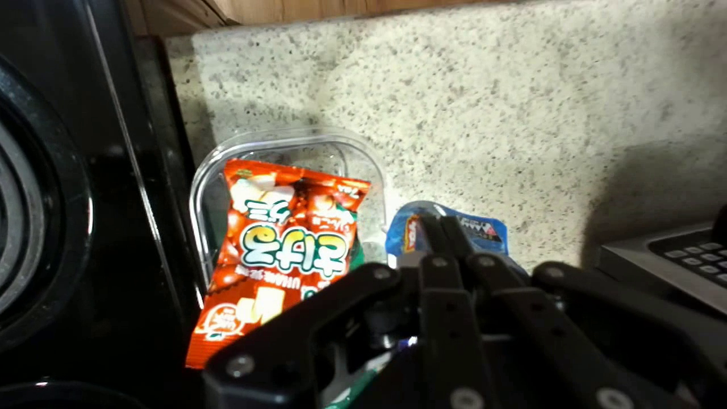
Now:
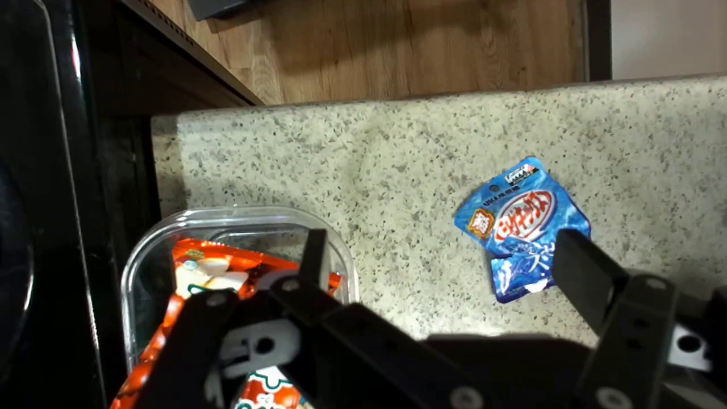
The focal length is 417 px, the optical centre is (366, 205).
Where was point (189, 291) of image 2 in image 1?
[246, 205]
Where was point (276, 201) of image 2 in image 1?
[296, 118]
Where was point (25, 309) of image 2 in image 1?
[90, 231]
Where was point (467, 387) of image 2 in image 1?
on the gripper
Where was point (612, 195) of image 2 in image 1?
[581, 98]
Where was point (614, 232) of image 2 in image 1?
[579, 131]
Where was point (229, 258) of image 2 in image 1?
[274, 174]
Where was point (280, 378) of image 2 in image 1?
[335, 269]
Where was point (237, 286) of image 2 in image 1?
[288, 198]
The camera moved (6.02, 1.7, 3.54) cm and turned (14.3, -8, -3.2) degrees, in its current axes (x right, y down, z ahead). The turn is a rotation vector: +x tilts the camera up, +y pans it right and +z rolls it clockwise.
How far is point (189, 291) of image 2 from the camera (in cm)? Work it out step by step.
Same point in image 1: (246, 205)
Lens distortion: small
With the camera's turn undone = (246, 205) rotated by (-14.3, 8, 3.2) degrees = (302, 305)
Disparity in x = 302 − 189 = 113 px
Pixels from centre = 302 − 366 = -64 px
Depth = (focal length × move right − pixels from centre × move ahead) ÷ disparity = (417 × 6.02 − (-64) × 3.54) ÷ 113 = (2510.34 − (-226.56)) ÷ 113 = 2736.9 ÷ 113 = 24.2 cm
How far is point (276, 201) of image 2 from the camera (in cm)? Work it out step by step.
Same point in image 1: (296, 118)
Lens distortion: small
With the camera's turn undone = (296, 118) rotated by (-14.3, 8, 3.2) degrees = (358, 222)
Disparity in x = 358 − 276 = 82 px
Pixels from centre = 358 − 366 = -8 px
Depth = (focal length × move right − pixels from centre × move ahead) ÷ disparity = (417 × 6.02 − (-8) × 3.54) ÷ 82 = (2510.34 − (-28.32)) ÷ 82 = 2538.66 ÷ 82 = 31.0 cm
